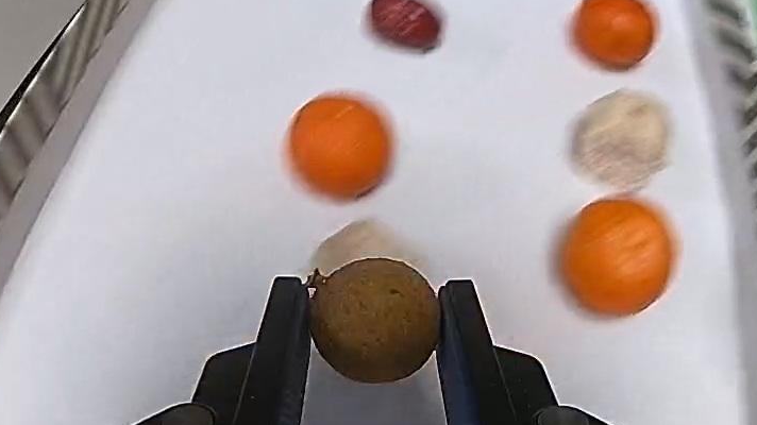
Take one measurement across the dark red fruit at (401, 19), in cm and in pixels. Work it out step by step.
Real size ≈ 2.9 cm
Opposite edges: (370, 0), (439, 43)
Size in pixels = √((439 - 370)² + (43 - 0)²) = 81 px
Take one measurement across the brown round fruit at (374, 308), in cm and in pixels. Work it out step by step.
Real size ≈ 2.3 cm
Opposite edges: (374, 258), (374, 384)
Size in pixels = 384 - 258 = 126 px
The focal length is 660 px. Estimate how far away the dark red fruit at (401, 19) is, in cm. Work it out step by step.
Depth = focal length × real size / size in pixels = 660 × 2.9 / 81 = 23.6 cm
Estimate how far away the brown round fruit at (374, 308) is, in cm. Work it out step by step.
Depth = focal length × real size / size in pixels = 660 × 2.3 / 126 = 12.0 cm
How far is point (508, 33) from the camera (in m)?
0.251
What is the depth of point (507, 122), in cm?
22.3
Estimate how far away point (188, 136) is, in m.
0.203
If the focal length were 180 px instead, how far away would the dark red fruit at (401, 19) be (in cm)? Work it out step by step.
Depth = focal length × real size / size in pixels = 180 × 2.9 / 81 = 6.4 cm
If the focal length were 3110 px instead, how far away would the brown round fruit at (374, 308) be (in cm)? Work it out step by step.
Depth = focal length × real size / size in pixels = 3110 × 2.3 / 126 = 56.8 cm
